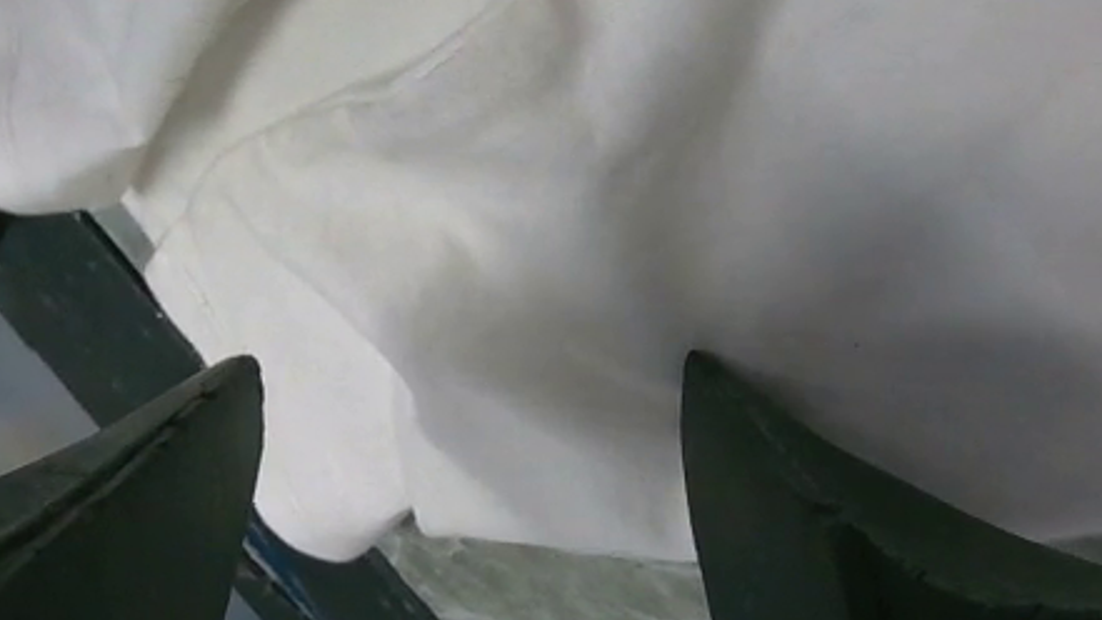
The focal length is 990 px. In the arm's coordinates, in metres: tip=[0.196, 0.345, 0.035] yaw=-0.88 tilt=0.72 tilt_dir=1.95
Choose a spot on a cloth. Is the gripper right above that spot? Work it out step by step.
Cloth: pixel (526, 31)
Going straight down, the gripper lands at: (544, 318)
Error right in the picture ≈ -0.005 m
Error up in the picture ≈ 0.049 m
Picture right, in the arm's axes = (cos(yaw), sin(yaw)) = (cos(-0.88), sin(-0.88)) = (0.637, -0.771)
Picture up, in the arm's axes = (-sin(yaw), cos(yaw)) = (0.771, 0.637)
Move = error right · picture right + error up · picture up = -0.005 · (0.637, -0.771) + 0.049 · (0.771, 0.637) = (0.035, 0.035) m
Target = tip + move = (0.196, 0.345) + (0.035, 0.035) = (0.231, 0.380) m
Length of the move = √(0.035² + 0.035²) = 0.049 m
Lined up (within 0.02 m)? 0.049 ≥ 0.02, so no
